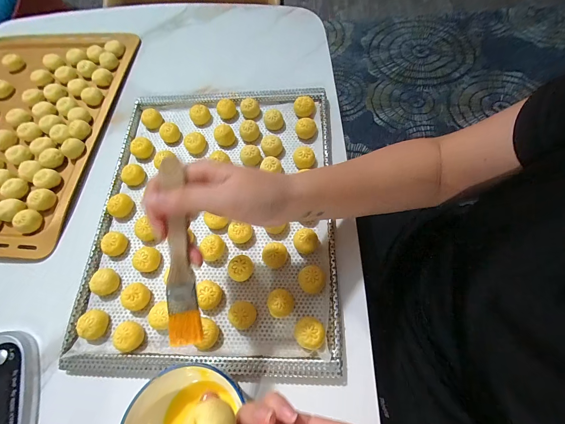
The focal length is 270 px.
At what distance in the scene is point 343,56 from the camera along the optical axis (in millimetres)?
1494

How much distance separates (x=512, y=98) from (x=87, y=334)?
1.89 metres

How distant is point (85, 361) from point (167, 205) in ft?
0.78

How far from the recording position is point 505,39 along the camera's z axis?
1.47 m

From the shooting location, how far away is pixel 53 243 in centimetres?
36.5

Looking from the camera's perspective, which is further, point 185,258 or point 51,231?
point 51,231

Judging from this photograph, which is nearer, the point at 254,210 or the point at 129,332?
the point at 254,210

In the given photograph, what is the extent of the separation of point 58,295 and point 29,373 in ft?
0.28

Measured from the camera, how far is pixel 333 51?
1519 mm

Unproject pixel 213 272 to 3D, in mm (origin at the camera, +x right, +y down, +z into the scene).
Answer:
(-86, 75, 334)

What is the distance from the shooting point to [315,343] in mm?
278

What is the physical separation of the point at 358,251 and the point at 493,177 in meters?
0.16

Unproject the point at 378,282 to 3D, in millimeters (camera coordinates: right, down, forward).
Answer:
(160, 117, 443)

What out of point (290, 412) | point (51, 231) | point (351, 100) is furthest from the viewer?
point (351, 100)

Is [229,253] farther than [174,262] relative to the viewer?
Yes

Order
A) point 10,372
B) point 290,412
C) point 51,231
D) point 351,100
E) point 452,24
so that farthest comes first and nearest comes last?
point 452,24 → point 351,100 → point 51,231 → point 10,372 → point 290,412

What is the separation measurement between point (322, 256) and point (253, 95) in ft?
0.91

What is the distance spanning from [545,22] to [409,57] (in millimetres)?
808

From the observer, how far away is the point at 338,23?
5.434ft

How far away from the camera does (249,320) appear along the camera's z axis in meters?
0.29

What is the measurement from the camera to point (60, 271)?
35.5 cm

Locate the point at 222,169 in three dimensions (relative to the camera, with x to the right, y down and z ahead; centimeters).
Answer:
(-4.7, -3.3, 20.9)

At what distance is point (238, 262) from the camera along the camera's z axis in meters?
0.32
